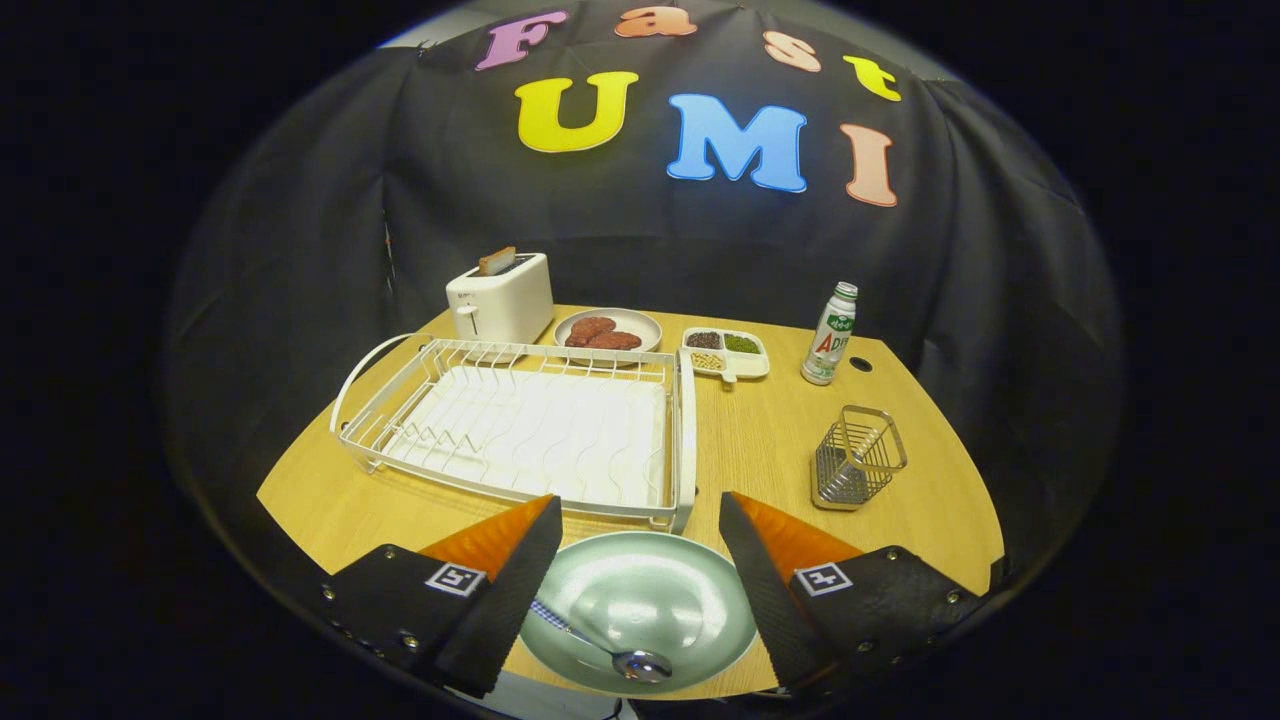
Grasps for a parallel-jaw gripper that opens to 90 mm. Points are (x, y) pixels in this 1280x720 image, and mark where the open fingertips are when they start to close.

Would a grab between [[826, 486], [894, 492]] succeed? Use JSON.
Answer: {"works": false, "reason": "slips"}

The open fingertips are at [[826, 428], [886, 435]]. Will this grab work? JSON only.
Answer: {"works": true}

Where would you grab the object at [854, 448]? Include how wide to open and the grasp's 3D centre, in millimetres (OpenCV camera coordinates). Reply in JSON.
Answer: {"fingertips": [[826, 427], [888, 439]], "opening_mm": 90, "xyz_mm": [247, 81, 320]}

